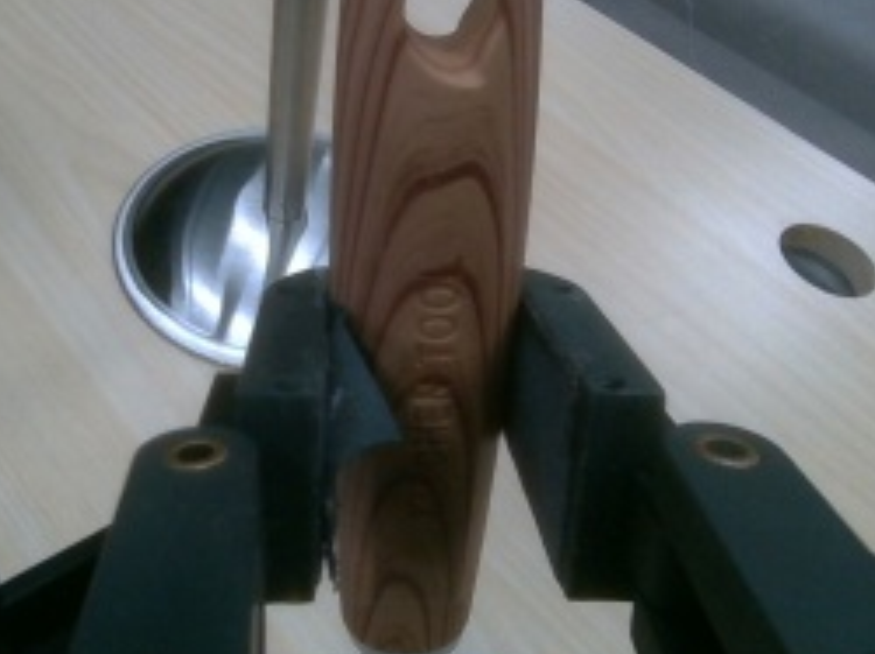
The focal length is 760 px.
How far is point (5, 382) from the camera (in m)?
0.29
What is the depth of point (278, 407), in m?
0.07
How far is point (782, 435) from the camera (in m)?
0.32
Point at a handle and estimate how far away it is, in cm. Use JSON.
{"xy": [442, 124], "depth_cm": 8.3}
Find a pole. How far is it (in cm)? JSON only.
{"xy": [302, 19], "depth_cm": 27.6}
